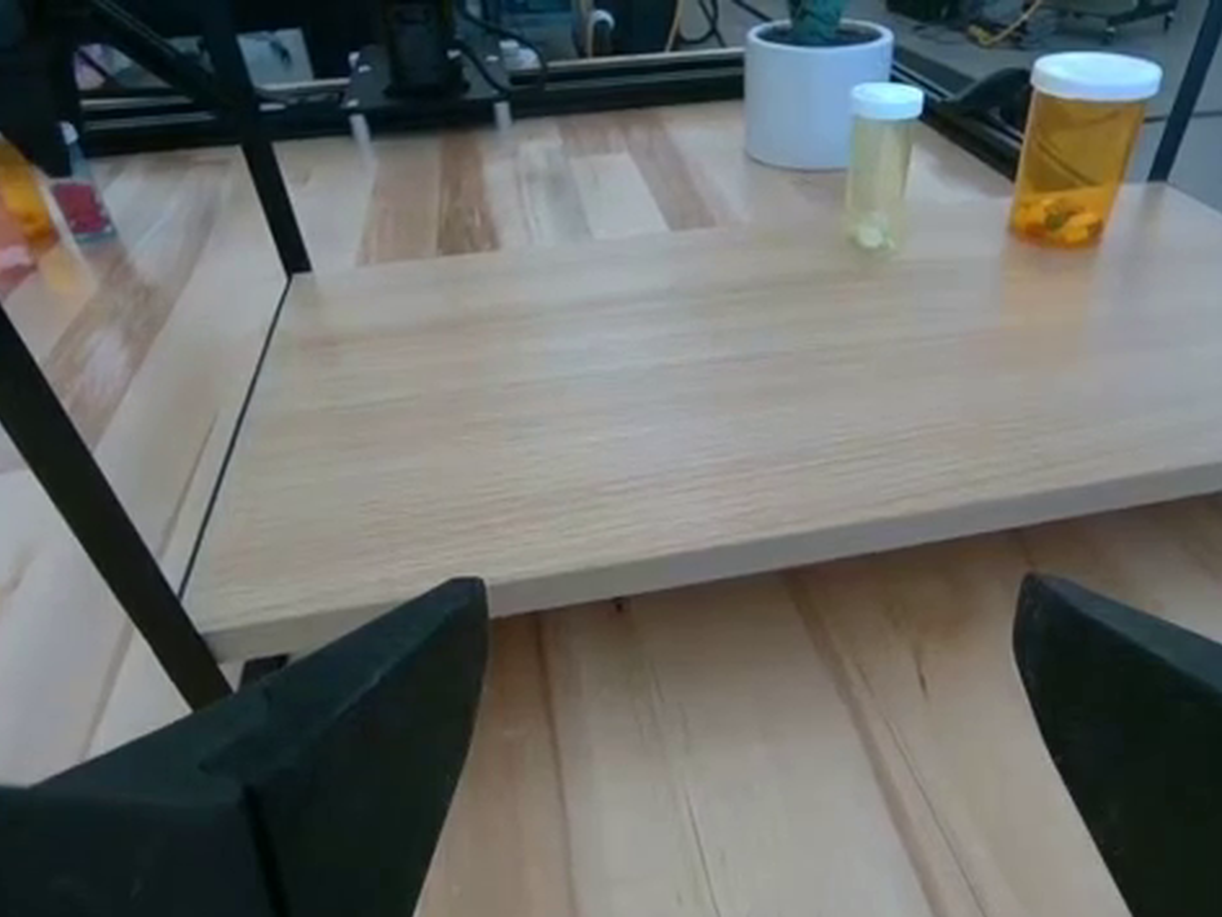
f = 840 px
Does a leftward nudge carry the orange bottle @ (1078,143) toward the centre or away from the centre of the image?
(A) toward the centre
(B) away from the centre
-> A
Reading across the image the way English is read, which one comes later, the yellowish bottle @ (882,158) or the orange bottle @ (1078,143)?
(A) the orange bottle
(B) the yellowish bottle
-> A
